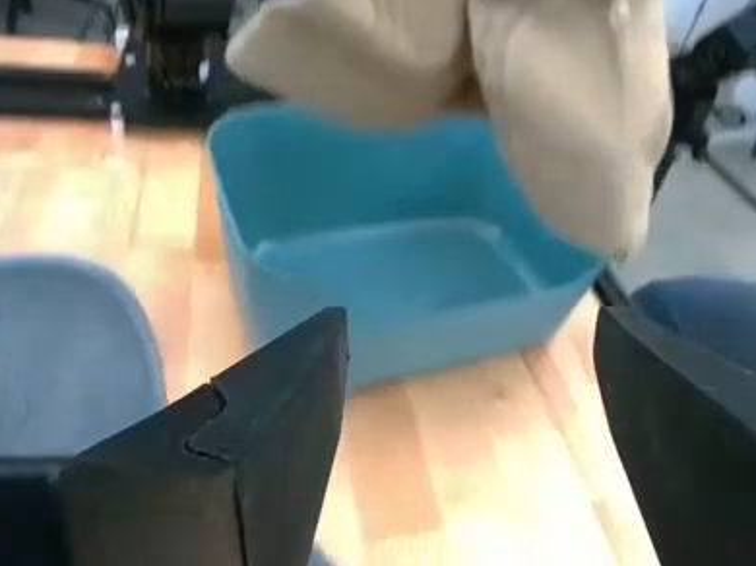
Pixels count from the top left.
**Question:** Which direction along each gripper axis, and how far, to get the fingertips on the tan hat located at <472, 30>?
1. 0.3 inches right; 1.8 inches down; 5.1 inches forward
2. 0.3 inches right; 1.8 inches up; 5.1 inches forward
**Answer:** 2.

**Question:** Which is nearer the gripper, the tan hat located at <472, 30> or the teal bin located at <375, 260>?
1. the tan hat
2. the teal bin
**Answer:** 1.

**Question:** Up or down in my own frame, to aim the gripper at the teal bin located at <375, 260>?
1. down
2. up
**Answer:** 1.

